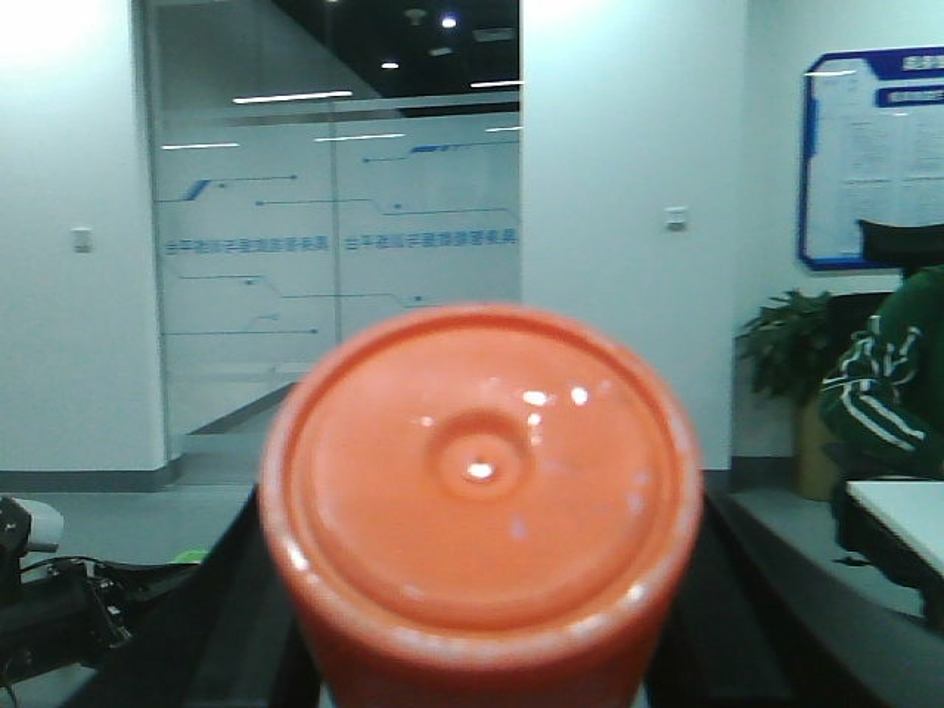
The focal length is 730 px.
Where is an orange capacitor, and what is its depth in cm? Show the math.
Position in the image: (480, 488)
Endpoints: (260, 505), (701, 505)
Size in the image = 701 - 260 = 441 px
Physical size ~ 5.0 cm
Depth = focal length * physical size / size in the image = 730 * 5.0 / 441 = 8.3 cm
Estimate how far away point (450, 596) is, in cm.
7.5
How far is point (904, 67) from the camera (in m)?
3.016
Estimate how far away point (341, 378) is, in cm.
9.4
